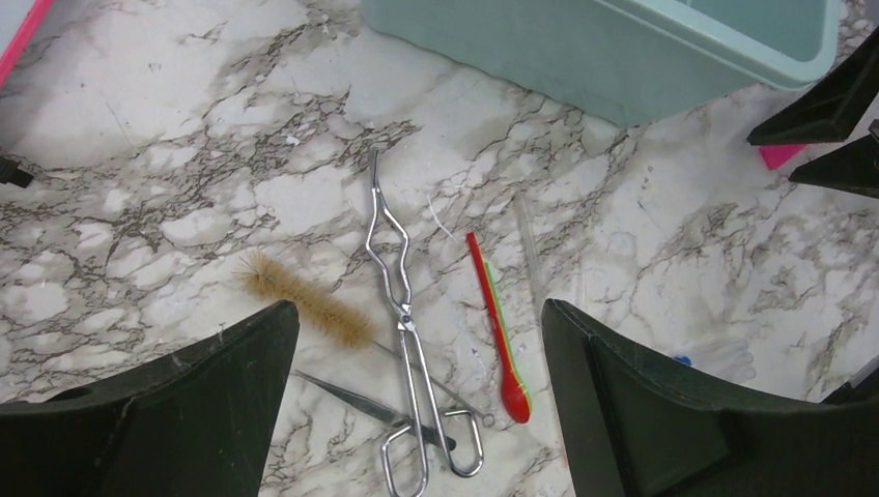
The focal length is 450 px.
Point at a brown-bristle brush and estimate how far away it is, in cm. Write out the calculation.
Position in the image: (273, 284)
Edges: (246, 267), (370, 341)
Span in the image = √((370 - 246)² + (341 - 267)²) = 144 px
Physical span ≈ 9.4 cm
Depth = focal length · physical span / span in the image = 450 · 9.4 / 144 = 29.4 cm
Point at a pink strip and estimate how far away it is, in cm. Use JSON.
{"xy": [31, 25], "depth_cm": 24.2}
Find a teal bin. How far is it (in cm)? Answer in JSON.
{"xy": [632, 59], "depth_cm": 26.9}
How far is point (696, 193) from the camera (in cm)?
40.5
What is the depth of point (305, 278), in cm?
30.0
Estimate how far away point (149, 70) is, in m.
0.284
